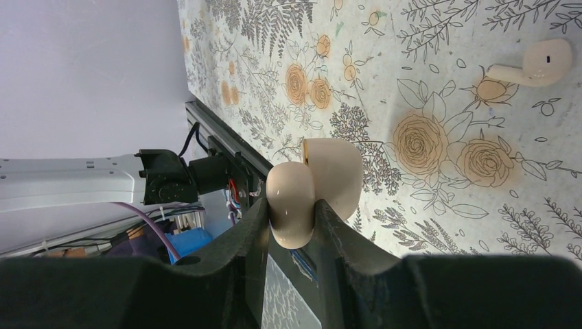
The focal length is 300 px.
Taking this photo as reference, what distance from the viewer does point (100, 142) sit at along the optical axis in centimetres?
67.7

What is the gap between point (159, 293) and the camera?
0.036m

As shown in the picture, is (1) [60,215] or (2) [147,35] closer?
(2) [147,35]

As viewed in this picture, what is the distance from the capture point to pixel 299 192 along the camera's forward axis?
5.04 inches

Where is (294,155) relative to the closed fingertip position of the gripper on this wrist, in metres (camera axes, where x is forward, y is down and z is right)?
(0.181, -0.032, 0.001)

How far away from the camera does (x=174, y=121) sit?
2.461 ft

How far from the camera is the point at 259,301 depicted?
9.9 cm

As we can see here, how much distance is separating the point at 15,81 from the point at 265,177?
1.758ft

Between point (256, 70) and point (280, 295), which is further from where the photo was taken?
point (280, 295)

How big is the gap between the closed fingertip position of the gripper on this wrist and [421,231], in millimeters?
106

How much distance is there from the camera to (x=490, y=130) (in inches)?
5.90

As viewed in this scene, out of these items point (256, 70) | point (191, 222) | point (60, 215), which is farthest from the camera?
point (191, 222)

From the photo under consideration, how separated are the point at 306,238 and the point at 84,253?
835 millimetres

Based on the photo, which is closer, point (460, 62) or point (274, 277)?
point (460, 62)

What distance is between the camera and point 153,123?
0.722 metres

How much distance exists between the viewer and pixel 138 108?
2.265ft

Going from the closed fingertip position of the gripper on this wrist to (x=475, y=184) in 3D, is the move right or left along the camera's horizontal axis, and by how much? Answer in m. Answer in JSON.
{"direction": "right", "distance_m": 0.101}

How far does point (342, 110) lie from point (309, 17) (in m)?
0.086

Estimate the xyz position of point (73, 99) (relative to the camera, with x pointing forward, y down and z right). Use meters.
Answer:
(0.615, -0.145, -0.462)

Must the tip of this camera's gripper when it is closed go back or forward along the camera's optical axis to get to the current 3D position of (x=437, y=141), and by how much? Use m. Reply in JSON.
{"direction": "forward", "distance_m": 0.027}

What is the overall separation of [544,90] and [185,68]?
717mm

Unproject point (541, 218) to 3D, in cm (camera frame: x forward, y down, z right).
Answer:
(13.9, 2.4, 11.8)

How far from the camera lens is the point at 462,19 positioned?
149 mm

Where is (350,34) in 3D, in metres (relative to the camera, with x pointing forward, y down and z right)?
(0.217, -0.098, 0.041)

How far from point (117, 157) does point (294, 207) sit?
405 mm

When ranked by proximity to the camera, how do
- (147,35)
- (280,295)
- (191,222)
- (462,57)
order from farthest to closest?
(191,222) → (147,35) → (280,295) → (462,57)

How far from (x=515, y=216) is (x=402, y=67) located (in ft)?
0.344
